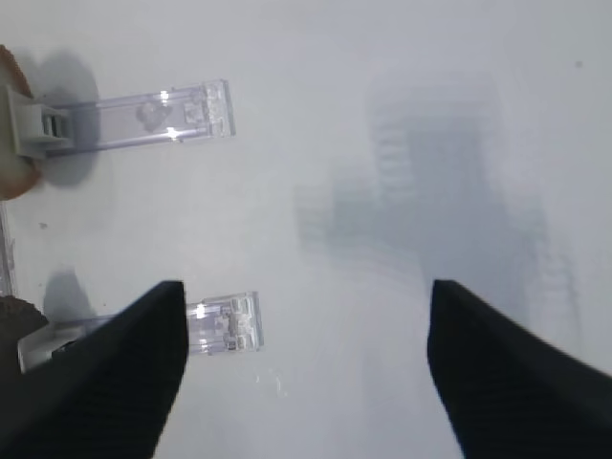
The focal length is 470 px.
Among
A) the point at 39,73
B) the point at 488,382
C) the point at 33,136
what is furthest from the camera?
the point at 39,73

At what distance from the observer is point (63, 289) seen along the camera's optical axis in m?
0.327

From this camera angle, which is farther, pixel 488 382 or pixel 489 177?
pixel 489 177

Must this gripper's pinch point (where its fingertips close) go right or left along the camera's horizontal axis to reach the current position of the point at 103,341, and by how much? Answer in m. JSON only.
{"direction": "left", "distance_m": 0.037}

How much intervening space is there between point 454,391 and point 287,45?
268 millimetres

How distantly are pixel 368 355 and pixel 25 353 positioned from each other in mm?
217

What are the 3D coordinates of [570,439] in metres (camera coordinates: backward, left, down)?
(-0.062, -0.034, 0.030)

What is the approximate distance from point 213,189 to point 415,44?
0.557ft

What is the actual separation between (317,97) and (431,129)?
0.266 feet

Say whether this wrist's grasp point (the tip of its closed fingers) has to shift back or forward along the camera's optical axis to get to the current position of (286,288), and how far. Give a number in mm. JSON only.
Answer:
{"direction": "forward", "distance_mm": 204}

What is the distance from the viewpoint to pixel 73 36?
0.318 m

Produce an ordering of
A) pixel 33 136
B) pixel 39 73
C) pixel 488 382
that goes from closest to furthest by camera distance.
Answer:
pixel 488 382
pixel 33 136
pixel 39 73

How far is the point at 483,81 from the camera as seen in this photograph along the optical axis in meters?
0.319

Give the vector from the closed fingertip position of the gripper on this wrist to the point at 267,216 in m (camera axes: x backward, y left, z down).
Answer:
(-0.202, 0.028, -0.024)

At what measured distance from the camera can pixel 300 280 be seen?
1.070ft

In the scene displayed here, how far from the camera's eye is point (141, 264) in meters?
0.326

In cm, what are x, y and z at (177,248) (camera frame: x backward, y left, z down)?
(-32.5, 9.1, 2.3)

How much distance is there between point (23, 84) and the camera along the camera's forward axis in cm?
29.7

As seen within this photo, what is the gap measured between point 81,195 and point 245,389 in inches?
6.94

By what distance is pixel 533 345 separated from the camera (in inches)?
3.38

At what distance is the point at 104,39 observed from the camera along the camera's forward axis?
1.043ft

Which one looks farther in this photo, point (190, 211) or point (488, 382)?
point (190, 211)

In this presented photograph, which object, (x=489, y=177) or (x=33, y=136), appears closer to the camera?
(x=33, y=136)

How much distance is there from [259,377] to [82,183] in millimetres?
182

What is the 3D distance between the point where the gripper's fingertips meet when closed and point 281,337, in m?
0.215

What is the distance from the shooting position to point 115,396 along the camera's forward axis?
3.18 inches

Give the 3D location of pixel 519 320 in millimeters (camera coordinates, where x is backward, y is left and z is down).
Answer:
(-327, -147, 74)
